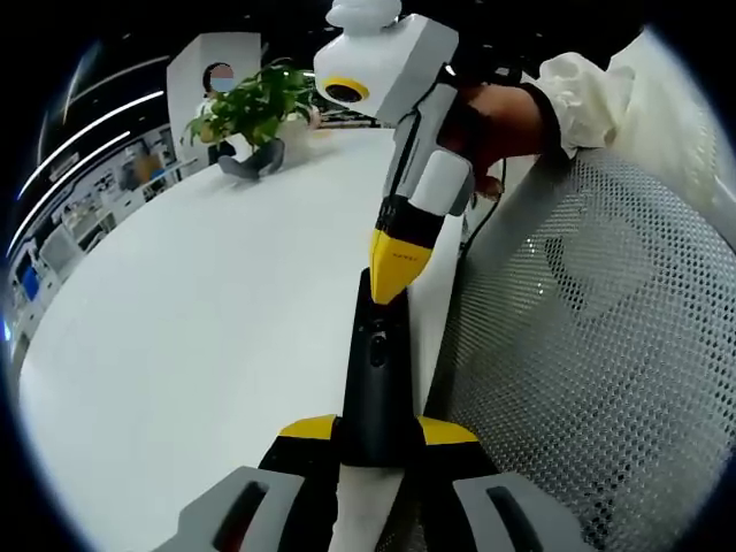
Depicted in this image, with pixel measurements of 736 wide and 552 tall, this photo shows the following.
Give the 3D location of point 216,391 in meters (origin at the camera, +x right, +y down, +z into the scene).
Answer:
(-0.114, 0.067, 0.131)

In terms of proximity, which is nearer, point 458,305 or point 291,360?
point 291,360

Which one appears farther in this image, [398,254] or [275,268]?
[275,268]

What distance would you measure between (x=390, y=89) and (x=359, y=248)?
0.537ft

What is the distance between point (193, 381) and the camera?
0.440 feet

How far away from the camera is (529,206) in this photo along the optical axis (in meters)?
0.15

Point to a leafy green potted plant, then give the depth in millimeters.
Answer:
(251,109), 410 millimeters

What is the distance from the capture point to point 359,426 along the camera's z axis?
0.11 metres

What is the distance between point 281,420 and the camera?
0.12 metres

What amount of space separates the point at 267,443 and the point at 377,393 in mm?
74

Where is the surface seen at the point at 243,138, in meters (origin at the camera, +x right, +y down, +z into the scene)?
(-0.362, -0.411, 0.463)

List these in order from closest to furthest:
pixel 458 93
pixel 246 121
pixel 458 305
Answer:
pixel 458 93 < pixel 458 305 < pixel 246 121

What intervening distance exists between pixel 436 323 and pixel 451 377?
0.141 ft

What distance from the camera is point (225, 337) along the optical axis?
165mm

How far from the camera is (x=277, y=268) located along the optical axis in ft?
0.74

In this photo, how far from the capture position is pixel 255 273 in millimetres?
222

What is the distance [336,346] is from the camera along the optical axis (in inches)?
6.45

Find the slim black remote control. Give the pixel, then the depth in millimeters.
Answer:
[370,368], 136 millimeters
